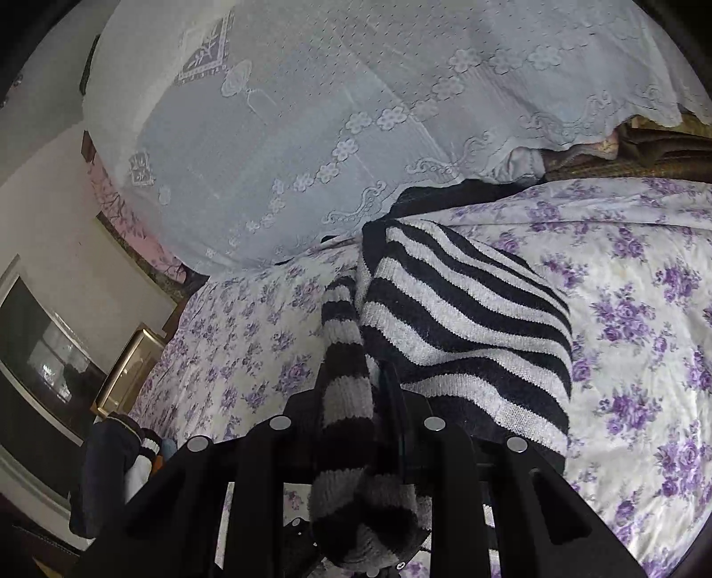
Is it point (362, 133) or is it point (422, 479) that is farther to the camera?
point (362, 133)

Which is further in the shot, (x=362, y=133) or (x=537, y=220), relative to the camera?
(x=362, y=133)

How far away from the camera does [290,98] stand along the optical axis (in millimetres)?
391

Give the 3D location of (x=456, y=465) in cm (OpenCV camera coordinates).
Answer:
(2.7, 4.4, 6.1)

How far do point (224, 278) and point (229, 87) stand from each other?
65.8 cm

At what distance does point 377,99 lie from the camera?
364 millimetres

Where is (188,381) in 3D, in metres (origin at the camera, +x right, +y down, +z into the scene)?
(-0.430, 0.202, 0.582)

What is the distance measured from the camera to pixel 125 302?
116.6cm

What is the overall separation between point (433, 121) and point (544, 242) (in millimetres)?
265

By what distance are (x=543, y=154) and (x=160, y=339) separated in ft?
5.825

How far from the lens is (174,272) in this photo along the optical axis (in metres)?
1.200

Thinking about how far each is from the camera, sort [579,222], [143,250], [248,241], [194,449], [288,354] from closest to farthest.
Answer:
[194,449] → [579,222] → [288,354] → [248,241] → [143,250]

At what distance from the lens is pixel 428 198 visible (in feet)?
1.514

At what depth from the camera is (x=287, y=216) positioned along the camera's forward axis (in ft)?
2.012

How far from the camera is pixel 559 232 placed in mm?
253

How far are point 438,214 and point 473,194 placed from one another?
9.5 centimetres

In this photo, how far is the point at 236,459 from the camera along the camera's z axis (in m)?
0.069
